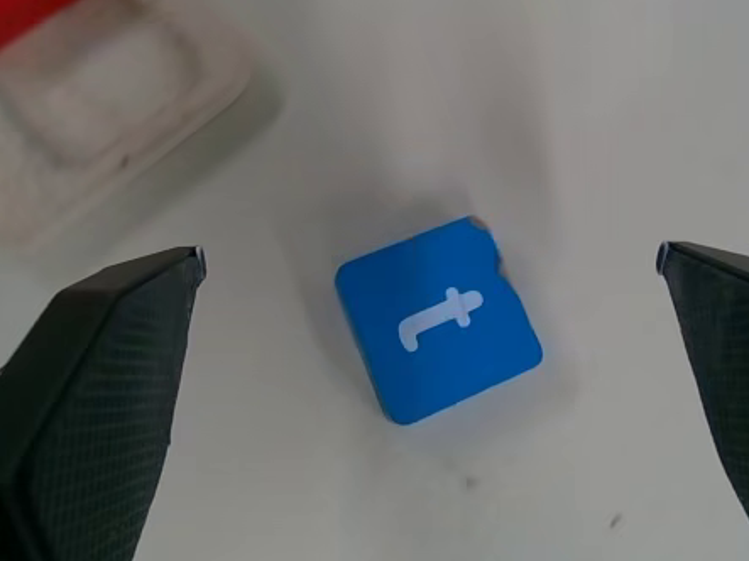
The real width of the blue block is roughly 3 cm.
